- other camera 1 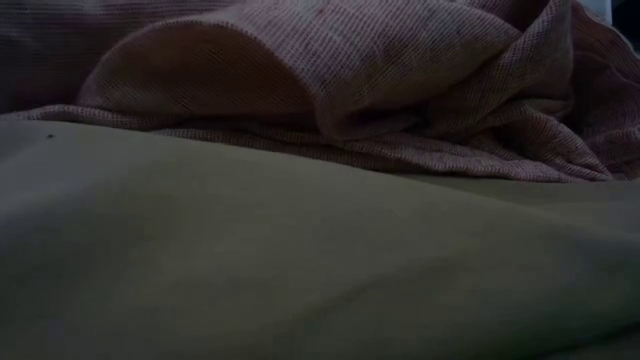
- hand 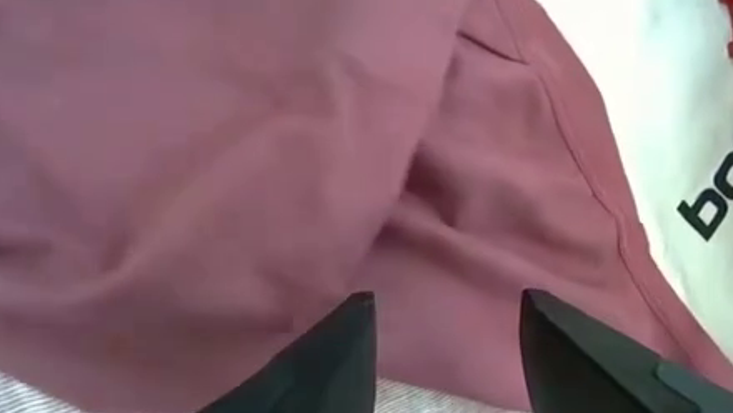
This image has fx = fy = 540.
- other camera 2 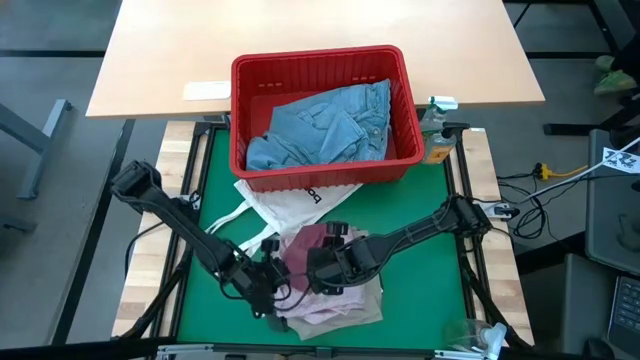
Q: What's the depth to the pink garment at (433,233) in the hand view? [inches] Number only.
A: 5.6
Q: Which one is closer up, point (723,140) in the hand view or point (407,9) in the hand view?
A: point (407,9) in the hand view
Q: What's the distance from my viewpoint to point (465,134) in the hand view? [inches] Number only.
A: 5.8
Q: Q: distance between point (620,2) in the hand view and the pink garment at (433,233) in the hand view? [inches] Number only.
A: 8.3
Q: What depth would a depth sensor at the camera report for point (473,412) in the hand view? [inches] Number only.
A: 6.0
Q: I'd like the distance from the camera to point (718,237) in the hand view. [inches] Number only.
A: 11.4
